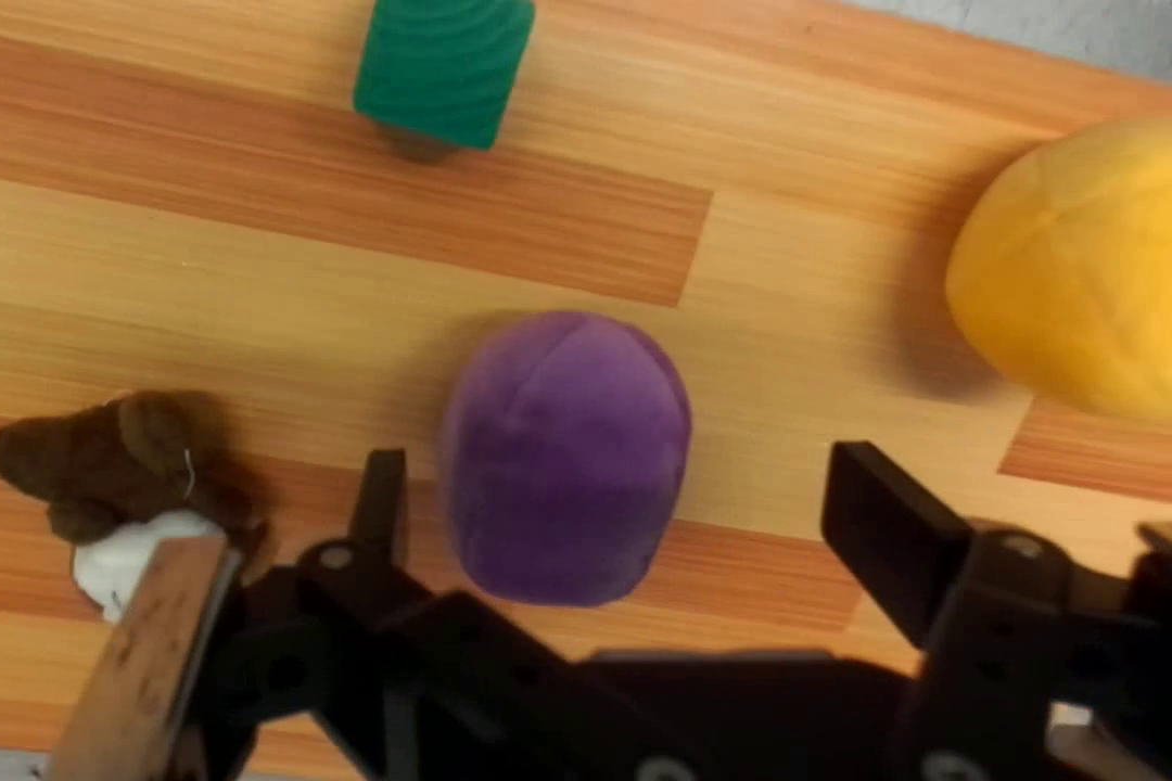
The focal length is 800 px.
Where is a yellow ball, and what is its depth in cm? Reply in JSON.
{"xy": [1074, 271], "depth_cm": 17.1}
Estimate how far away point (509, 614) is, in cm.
24.5
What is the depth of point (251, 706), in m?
0.11
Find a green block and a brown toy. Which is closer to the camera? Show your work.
Green block: pixel (444, 69), depth ~ 15.6 cm
Brown toy: pixel (110, 464), depth ~ 19.1 cm
Comparison: 15.6 < 19.1
Closer: green block
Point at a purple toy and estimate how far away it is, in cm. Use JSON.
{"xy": [565, 461], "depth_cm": 17.3}
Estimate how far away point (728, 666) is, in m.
0.10
